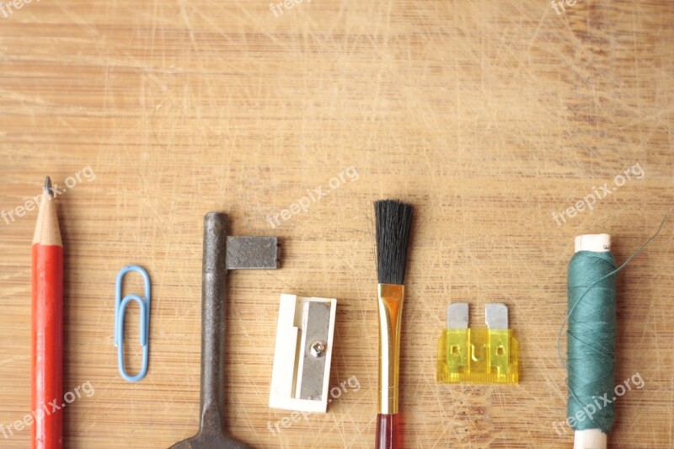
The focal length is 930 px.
[request] Any idea how wide the blue paper clip at [143, 321] is?
[reply] 8 millimetres or so.
[request] How far would I have to move to get from the blue paper clip at [143, 321] to the red pencil at [45, 328] in a straight line?
[reply] Straight line: 22 millimetres.
[request] How wide is the pencil sharpener at [302, 354] where the fingers would close on it?
[reply] Close to 13 millimetres.
